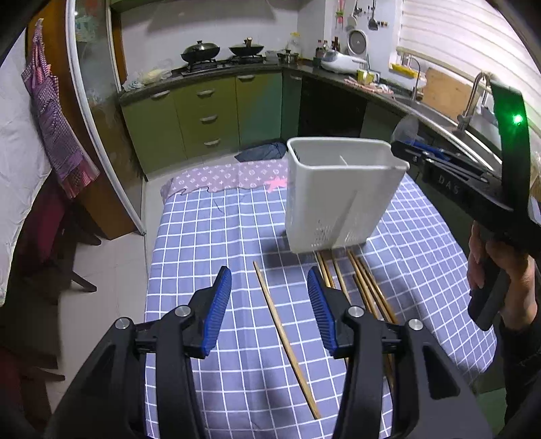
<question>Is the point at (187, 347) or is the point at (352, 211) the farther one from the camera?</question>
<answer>The point at (352, 211).</answer>
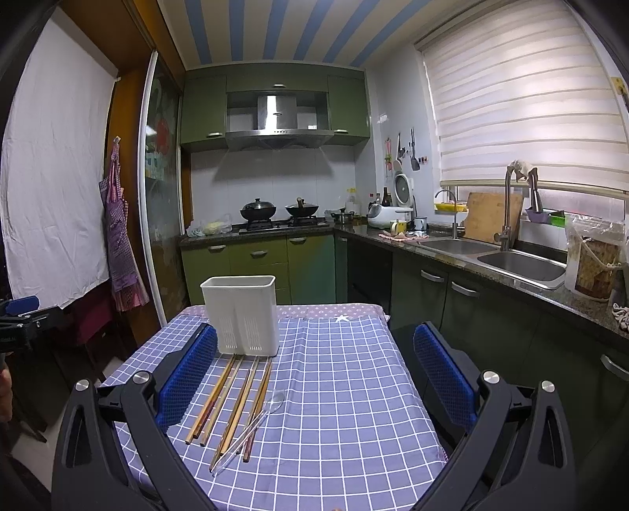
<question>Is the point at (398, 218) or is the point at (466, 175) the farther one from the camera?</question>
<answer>The point at (398, 218).</answer>
